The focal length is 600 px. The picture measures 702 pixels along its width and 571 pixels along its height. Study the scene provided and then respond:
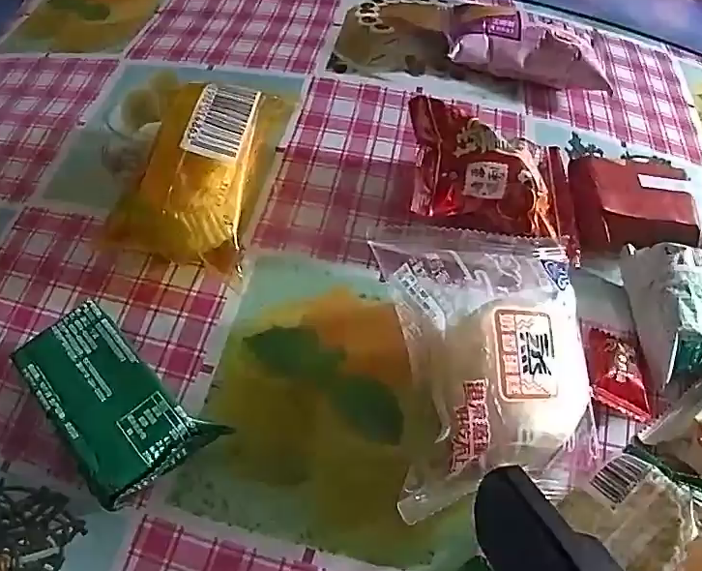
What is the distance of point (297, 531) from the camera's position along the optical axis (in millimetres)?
195

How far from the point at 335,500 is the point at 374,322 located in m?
0.07

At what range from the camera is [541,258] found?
214mm

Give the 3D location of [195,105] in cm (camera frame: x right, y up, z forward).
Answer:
(-6.5, 7.9, 24.3)

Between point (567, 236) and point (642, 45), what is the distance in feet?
0.77

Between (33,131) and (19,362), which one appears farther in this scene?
(33,131)

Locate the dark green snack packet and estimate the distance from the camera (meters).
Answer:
[113,405], 0.191 meters

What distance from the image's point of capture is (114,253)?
257mm

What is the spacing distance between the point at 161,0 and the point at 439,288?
322mm

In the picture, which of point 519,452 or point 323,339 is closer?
point 519,452

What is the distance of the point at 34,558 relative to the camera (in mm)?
178

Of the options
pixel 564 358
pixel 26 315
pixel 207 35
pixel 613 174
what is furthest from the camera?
pixel 207 35

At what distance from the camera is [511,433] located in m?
0.18

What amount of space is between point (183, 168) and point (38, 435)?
124 millimetres

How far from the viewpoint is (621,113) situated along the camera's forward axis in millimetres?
330

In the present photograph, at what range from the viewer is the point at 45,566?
0.18 metres

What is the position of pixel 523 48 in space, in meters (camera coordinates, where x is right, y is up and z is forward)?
(0.104, 0.133, 0.313)

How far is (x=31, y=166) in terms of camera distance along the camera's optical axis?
288mm
